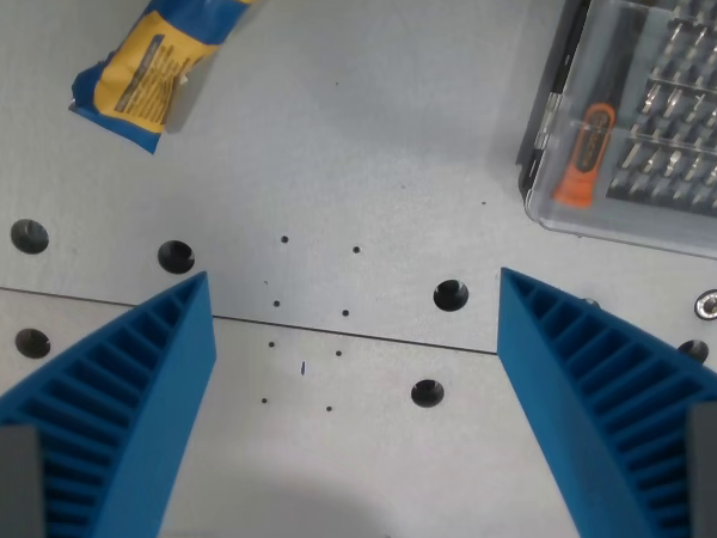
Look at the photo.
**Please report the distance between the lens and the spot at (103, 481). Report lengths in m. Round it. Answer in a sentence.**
I'd estimate 0.10 m.

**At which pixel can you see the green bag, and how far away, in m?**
I can't tell, because I don't see any green bag.

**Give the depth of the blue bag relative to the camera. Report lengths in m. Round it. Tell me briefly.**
Roughly 0.29 m from the viewpoint.

